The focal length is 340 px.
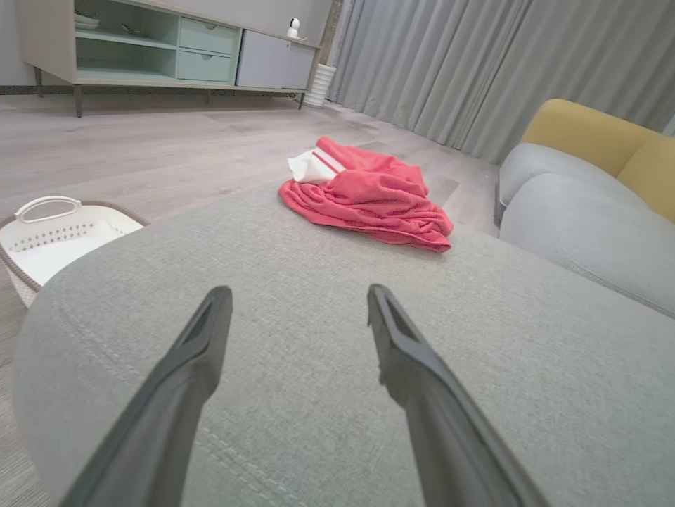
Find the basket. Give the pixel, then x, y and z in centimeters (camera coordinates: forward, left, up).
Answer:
(17, 242), at (57.6, 60.7, 2.3)

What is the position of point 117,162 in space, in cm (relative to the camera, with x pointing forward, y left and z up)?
(118.1, 80.5, 33.7)

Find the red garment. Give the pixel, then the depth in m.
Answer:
[370,198], 0.365 m

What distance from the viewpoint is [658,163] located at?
76.92 inches

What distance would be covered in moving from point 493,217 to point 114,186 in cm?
180.8

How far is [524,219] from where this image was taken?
3.577 feet

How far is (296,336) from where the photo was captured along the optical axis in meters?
0.234

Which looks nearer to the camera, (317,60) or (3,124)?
(3,124)

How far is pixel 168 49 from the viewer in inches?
66.70

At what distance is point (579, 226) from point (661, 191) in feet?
4.443

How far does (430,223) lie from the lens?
38.4cm

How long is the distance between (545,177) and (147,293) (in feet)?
5.186

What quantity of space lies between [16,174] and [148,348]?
1153 mm

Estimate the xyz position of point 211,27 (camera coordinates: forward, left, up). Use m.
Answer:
(1.799, 0.673, 1.211)

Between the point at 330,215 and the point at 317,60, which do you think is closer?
the point at 330,215

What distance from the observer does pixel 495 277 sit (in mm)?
374

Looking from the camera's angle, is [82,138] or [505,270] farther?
[82,138]

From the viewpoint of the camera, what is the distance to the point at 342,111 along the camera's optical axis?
11.681 ft

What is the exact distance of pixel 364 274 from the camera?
1.028 ft
